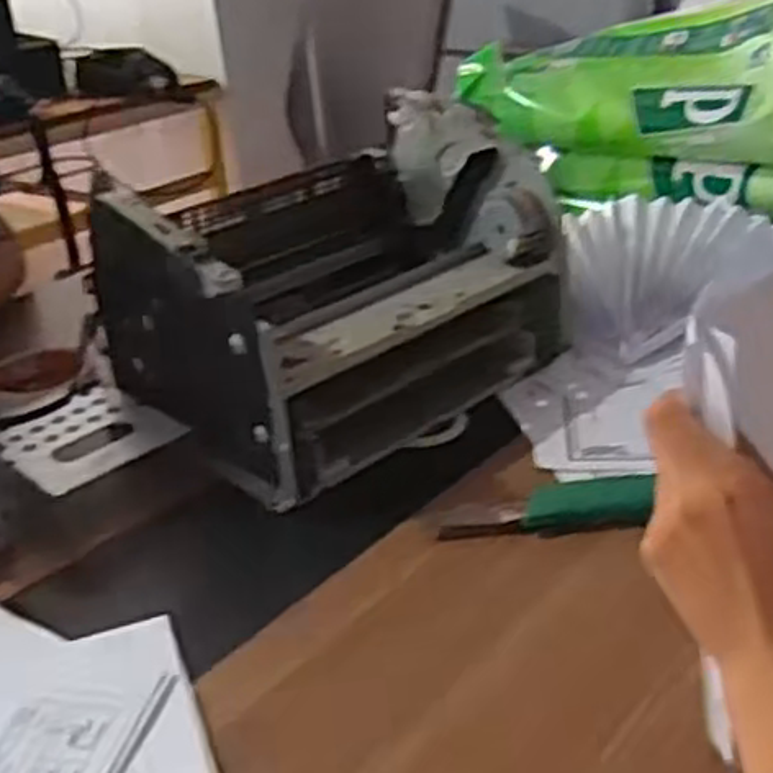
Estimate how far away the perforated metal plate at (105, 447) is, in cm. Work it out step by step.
Edge pixels: (0, 442), (189, 429)
Physical span ~ 12.8 cm
Apparent span = sqrt((189 - 0)**2 + (442 - 429)**2) = 189 px
Focal length ~ 1050 px
Depth = focal length * physical span / apparent span = 1050 * 12.8 / 189 = 71.1 cm
